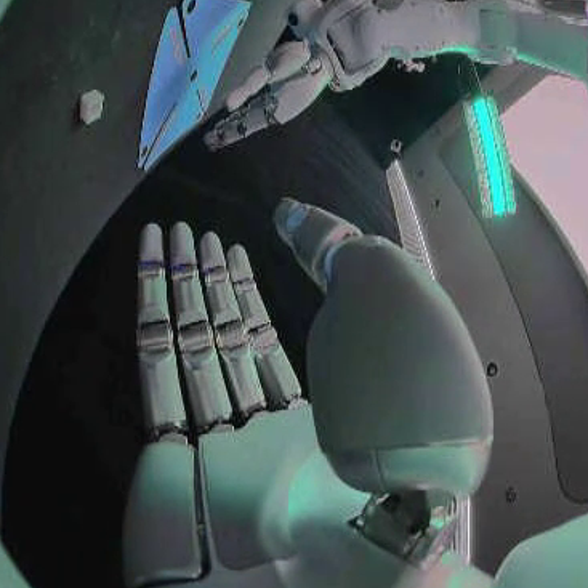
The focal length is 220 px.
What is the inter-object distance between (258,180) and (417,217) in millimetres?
1587

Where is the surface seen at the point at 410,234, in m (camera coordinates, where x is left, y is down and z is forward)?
(-1.086, -0.437, 1.792)

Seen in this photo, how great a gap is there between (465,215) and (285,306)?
159.6 cm

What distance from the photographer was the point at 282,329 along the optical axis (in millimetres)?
813

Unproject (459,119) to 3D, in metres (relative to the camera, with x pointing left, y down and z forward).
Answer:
(-1.755, -1.495, 1.580)

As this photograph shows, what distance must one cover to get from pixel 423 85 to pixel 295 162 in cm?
193.5

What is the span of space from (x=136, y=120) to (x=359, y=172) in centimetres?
196.7

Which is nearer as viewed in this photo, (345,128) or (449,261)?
(449,261)

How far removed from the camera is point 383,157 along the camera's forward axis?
7.708ft

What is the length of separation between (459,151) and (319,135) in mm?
1391

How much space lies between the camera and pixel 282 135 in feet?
4.197

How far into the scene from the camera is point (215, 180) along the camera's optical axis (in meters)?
0.864

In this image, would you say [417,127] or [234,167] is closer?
[234,167]

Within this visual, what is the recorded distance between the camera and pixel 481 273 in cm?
115.8

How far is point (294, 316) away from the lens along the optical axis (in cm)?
86.8

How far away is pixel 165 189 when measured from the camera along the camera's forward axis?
712mm

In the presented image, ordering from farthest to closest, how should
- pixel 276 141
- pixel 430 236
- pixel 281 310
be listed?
pixel 430 236 → pixel 276 141 → pixel 281 310

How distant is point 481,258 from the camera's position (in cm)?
117.5

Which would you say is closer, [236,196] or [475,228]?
[236,196]

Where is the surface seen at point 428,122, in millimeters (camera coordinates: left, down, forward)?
(-1592, -1638, 1934)

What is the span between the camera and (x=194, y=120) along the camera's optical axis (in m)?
0.331

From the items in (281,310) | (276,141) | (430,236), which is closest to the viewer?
(281,310)

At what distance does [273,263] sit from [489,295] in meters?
1.402
